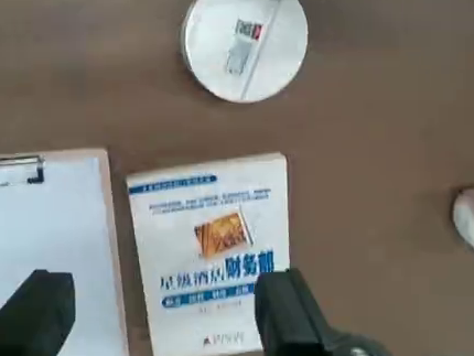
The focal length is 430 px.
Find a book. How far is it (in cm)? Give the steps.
Position in the image: (212, 261)
Opposite edges: (140, 270), (289, 248)
Span in pixels = √((289 - 140)² + (270 - 248)²) = 151 px
True span ≈ 17.0 cm
Distance from the camera = focal length × true span / span in pixels = 430 × 17.0 / 151 = 48.4 cm
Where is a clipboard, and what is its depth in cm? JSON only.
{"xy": [4, 261], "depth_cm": 44.5}
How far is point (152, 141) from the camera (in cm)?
44.1
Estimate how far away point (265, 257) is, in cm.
48.5
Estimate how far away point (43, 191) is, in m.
0.43
